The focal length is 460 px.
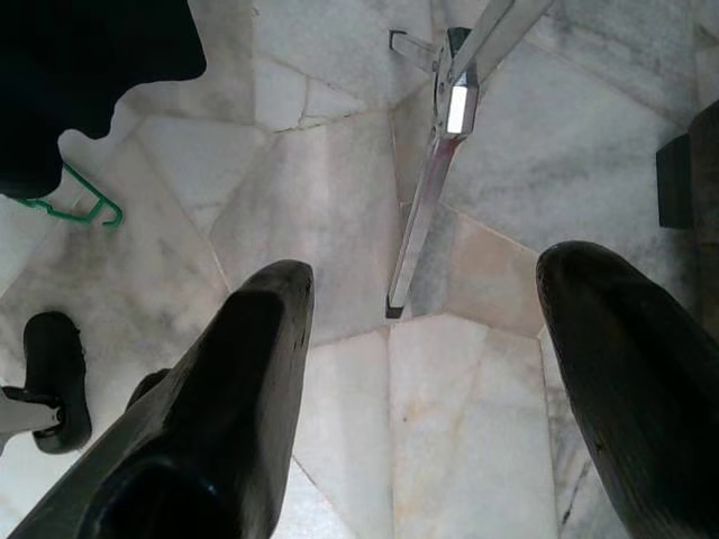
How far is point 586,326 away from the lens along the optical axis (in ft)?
0.259

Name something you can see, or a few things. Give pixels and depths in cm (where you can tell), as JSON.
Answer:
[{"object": "green hanger", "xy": [69, 203]}, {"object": "marble floor", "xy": [337, 224], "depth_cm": 66.1}]

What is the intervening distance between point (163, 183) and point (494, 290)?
503 mm

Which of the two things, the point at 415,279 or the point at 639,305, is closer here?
the point at 639,305

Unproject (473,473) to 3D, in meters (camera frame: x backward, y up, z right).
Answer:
(-0.678, -0.313, 0.170)

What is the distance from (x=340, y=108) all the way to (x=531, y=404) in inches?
20.70

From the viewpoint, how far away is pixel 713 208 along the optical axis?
0.595 meters

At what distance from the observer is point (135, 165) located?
632 millimetres

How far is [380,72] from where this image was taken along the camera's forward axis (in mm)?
667

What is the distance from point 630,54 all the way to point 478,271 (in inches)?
16.62

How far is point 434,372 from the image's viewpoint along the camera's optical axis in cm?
67.1

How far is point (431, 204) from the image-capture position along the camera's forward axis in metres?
0.429

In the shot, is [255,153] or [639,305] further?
[255,153]

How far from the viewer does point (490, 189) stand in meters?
0.680

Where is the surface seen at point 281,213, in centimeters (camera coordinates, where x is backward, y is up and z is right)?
(-65.4, 7.2, -11.3)

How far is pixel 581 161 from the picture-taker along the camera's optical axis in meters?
0.696

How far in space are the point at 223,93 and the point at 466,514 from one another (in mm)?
715
